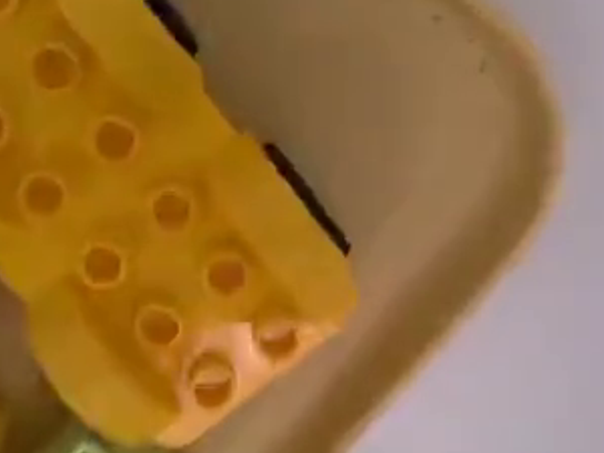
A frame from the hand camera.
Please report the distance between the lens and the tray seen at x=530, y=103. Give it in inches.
6.5 inches from the camera.
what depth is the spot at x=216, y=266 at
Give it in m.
Roughly 0.147 meters from the viewpoint.
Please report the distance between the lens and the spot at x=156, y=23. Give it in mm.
That's 131 millimeters.
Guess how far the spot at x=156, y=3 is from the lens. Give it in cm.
Maybe 13.7 centimeters.
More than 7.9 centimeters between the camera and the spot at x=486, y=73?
Yes
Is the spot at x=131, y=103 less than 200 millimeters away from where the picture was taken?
Yes
